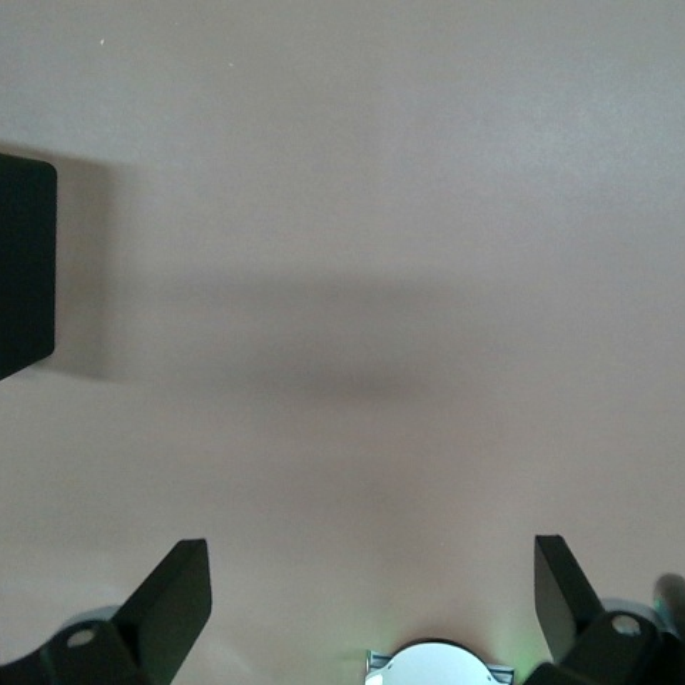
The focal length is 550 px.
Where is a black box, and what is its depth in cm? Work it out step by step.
Pixel: (3, 331)
Opposite edges: (2, 154), (2, 378)
Size in pixels = 378 − 154 = 224 px
Physical size ≈ 22.4 cm
Distance = focal length × physical size / size in pixels = 550 × 22.4 / 224 = 55.0 cm
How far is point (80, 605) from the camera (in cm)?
74.3
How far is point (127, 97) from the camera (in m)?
0.569
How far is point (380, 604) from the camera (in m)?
0.688
